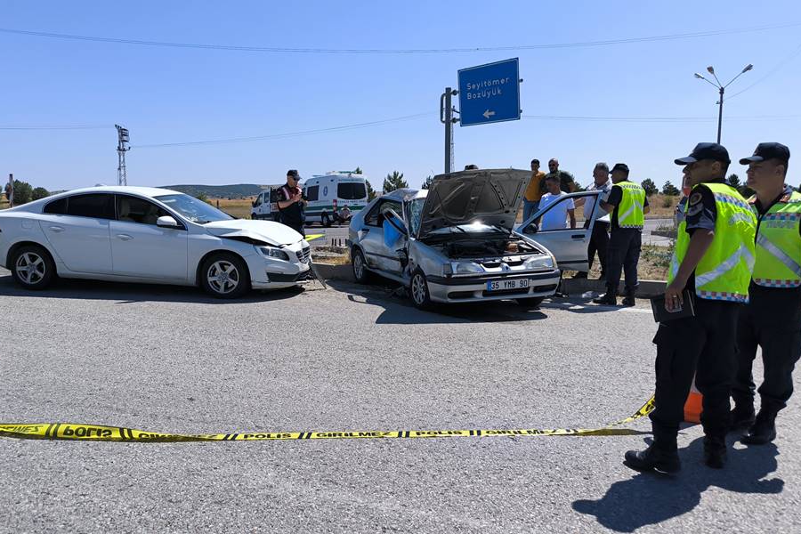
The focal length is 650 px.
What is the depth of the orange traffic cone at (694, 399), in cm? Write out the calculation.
Edges: (693, 380), (686, 422)
Actual span ~ 28.0 cm
Span in the image = sqrt((693 - 686)**2 + (422 - 380)**2) = 43 px
Depth = focal length * actual span / span in the image = 650 * 28.0 / 43 = 423.3 cm
